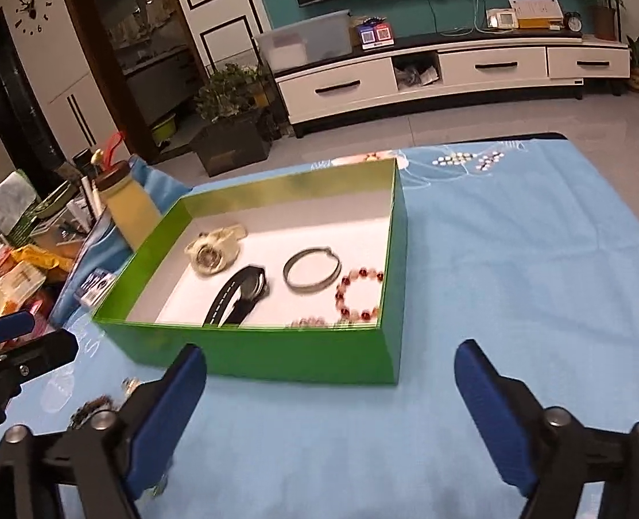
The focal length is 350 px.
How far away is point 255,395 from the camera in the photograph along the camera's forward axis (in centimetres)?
26.5

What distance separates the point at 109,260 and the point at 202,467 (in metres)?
0.38

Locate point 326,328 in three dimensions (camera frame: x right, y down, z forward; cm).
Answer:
(0.4, 4.0, 20.2)

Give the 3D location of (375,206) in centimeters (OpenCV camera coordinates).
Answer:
(6.0, -5.6, 37.5)

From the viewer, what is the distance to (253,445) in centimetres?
23.1

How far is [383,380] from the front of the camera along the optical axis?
0.764ft

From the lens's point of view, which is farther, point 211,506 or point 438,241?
point 438,241

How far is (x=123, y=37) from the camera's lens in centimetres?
300.3

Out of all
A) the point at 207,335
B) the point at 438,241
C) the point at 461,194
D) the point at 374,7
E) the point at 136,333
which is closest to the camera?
the point at 207,335

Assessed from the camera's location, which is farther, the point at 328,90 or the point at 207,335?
the point at 328,90

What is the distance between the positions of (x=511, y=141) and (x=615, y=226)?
0.718 feet

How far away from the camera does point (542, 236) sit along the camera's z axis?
294 millimetres

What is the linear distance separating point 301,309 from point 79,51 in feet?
9.33

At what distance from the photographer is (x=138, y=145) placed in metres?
2.49

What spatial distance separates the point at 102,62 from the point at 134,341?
2758 mm

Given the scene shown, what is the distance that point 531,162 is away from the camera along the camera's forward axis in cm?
38.9

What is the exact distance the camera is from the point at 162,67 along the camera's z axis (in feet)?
9.53

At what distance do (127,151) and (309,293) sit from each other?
2745 mm

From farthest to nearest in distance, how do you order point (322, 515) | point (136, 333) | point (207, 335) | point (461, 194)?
1. point (461, 194)
2. point (136, 333)
3. point (207, 335)
4. point (322, 515)

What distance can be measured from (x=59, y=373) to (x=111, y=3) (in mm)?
4345

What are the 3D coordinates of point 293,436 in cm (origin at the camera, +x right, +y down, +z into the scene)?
(-2.0, 12.7, 23.0)

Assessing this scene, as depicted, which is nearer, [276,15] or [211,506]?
[211,506]

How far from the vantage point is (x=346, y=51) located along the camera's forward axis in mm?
1551
